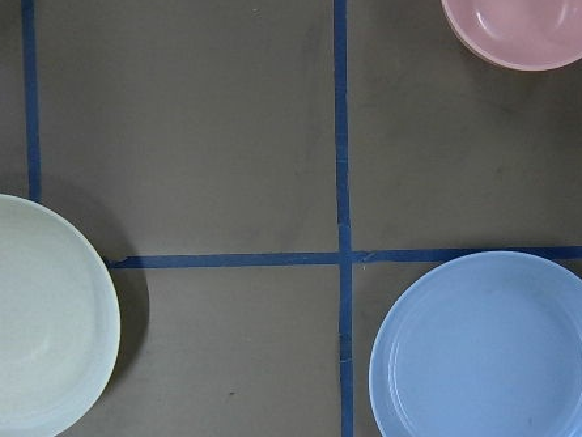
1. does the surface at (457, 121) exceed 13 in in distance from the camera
Yes
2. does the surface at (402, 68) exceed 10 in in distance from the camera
Yes
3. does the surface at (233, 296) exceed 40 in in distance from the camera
No
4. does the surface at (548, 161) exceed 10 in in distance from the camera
Yes
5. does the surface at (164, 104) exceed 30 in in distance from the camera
No
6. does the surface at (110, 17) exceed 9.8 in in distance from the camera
Yes
